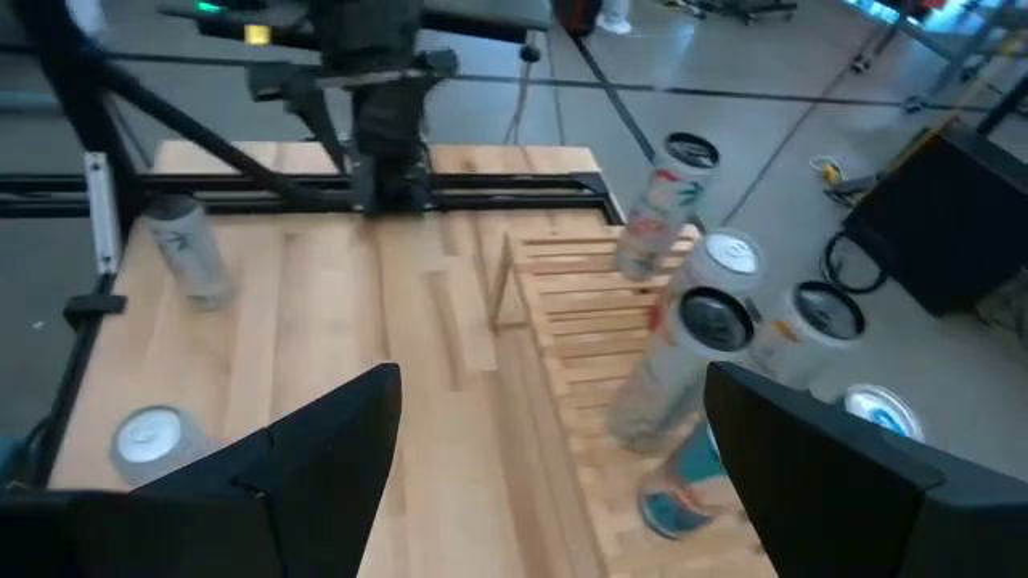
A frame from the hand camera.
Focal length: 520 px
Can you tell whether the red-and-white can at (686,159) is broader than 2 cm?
yes
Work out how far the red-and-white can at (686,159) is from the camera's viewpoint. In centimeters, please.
Estimated at 47.7 cm.
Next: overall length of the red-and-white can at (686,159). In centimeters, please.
Roughly 16.2 cm.
